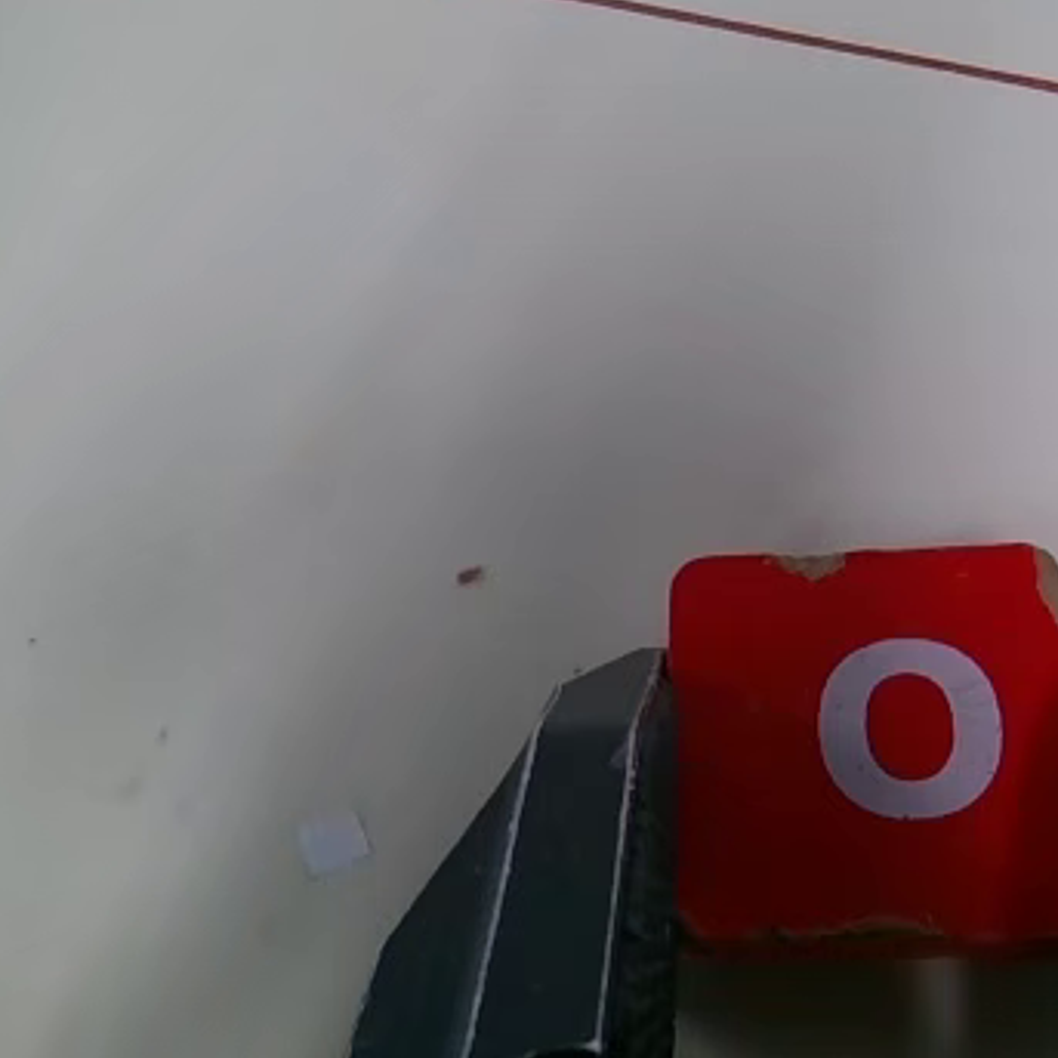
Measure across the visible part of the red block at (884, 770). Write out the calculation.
True size ≈ 3.2 cm
Edges: (876, 554), (891, 951)
Apparent size = √((891 - 876)² + (951 - 554)²) = 397 px
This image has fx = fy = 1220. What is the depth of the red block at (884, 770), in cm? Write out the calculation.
Depth = focal length · true size / apparent size = 1220 · 3.2 / 397 = 9.8 cm
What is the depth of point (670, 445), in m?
0.122
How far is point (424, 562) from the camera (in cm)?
11.8
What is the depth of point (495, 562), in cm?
11.7
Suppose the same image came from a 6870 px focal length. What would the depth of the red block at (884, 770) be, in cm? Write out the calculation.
Depth = focal length · true size / apparent size = 6870 · 3.2 / 397 = 55.4 cm
